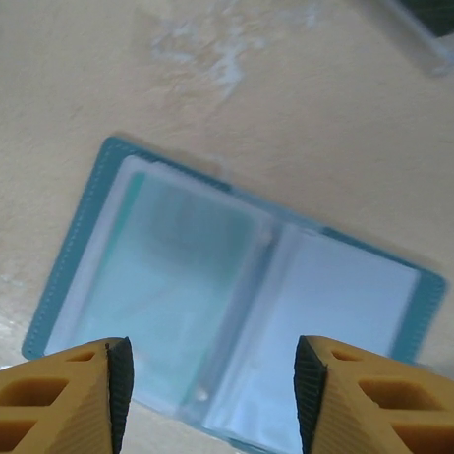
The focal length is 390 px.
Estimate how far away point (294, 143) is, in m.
0.170
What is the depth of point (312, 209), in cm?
17.1
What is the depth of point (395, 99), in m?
0.169
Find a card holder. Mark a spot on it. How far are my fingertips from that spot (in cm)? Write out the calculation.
Where the fingertips would meet: at (213, 355), depth: about 9.4 cm
Card holder: at (233, 297), depth: about 16.2 cm
Ahead = object depth - fingertip depth = 16.2 - 9.4 = 6.8 cm
Right of the fingertips: about 0.9 cm
Down from the fingertips: about 0.0 cm
Straight-line distance = sqrt(ahead^2 + right^2 + down^2) = sqrt(6.8^2 + 0.9^2 + 0.0^2) = 6.9 cm
